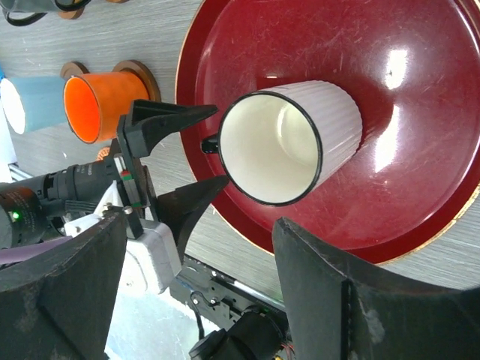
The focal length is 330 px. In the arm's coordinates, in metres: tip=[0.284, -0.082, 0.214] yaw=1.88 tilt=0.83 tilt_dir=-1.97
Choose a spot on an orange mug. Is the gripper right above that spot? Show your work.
Orange mug: pixel (100, 94)
Where the gripper would land: (344, 140)
Gap right in the image ≈ -0.266 m
Gap up in the image ≈ 0.031 m
Image right, in the arm's axes = (cos(yaw), sin(yaw)) = (cos(1.88), sin(1.88)) = (-0.304, 0.953)
Image up, in the arm's axes = (-sin(yaw), cos(yaw)) = (-0.953, -0.304)
Move = gap right × image right + gap up × image up = -0.266 × (-0.304, 0.953) + 0.031 × (-0.953, -0.304) = (0.051, -0.263) m
Goal = tip + move = (0.284, -0.082) + (0.051, -0.263) = (0.335, -0.345) m
Length of the move = √(0.051² + (-0.263)²) = 0.268 m
Lined up (within 0.02 m)? 0.268 ≥ 0.02, so no
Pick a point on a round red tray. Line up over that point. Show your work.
Round red tray: pixel (409, 52)
Where the gripper would land: (344, 140)
Gap right in the image ≈ 0.039 m
Gap up in the image ≈ 0.075 m
Image right, in the arm's axes = (cos(yaw), sin(yaw)) = (cos(1.88), sin(1.88)) = (-0.304, 0.953)
Image up, in the arm's axes = (-sin(yaw), cos(yaw)) = (-0.953, -0.304)
Move = gap right × image right + gap up × image up = 0.039 × (-0.304, 0.953) + 0.075 × (-0.953, -0.304) = (-0.083, 0.014) m
Goal = tip + move = (0.284, -0.082) + (-0.083, 0.014) = (0.201, -0.068) m
Length of the move = √((-0.083)² + 0.014²) = 0.084 m
Lined up before the move (within 0.02 m)? 0.084 ≥ 0.02, so no
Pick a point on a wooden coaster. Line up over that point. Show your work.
Wooden coaster: pixel (128, 65)
Where the gripper would land: (344, 140)
Gap right in the image ≈ -0.303 m
Gap up in the image ≈ 0.061 m
Image right, in the arm's axes = (cos(yaw), sin(yaw)) = (cos(1.88), sin(1.88)) = (-0.304, 0.953)
Image up, in the arm's axes = (-sin(yaw), cos(yaw)) = (-0.953, -0.304)
Move = gap right × image right + gap up × image up = -0.303 × (-0.304, 0.953) + 0.061 × (-0.953, -0.304) = (0.034, -0.307) m
Goal = tip + move = (0.284, -0.082) + (0.034, -0.307) = (0.318, -0.389) m
Length of the move = √(0.034² + (-0.307)²) = 0.309 m
Lined up before the move (within 0.02 m)? 0.309 ≥ 0.02, so no
